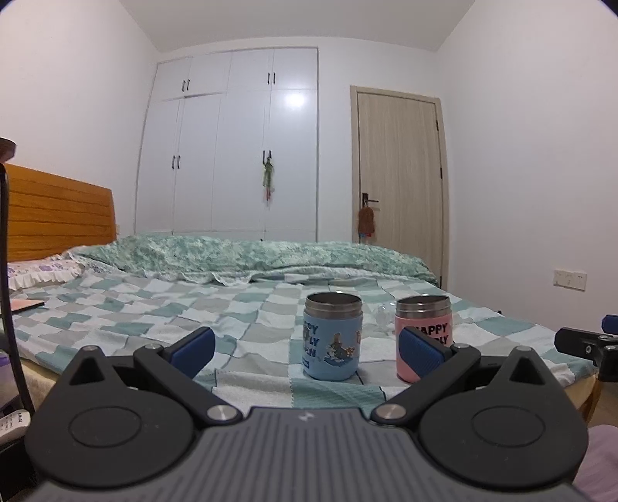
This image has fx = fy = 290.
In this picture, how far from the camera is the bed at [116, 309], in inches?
25.2 inches
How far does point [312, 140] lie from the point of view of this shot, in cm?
235.6 centimeters
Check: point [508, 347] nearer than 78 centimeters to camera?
yes
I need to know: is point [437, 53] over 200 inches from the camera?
no
